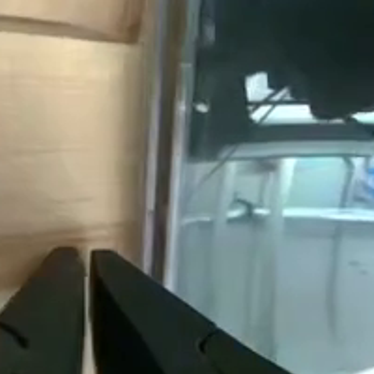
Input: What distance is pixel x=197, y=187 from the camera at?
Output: 12.1 centimetres.
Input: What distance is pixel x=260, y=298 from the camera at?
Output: 14.4 centimetres.
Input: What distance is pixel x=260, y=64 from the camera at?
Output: 12.1 centimetres.
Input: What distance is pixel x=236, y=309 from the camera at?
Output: 14.0 centimetres.
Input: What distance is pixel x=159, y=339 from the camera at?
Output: 7.3 centimetres.
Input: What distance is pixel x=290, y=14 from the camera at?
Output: 12.1 centimetres.
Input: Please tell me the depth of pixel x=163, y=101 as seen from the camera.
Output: 11.0 centimetres.
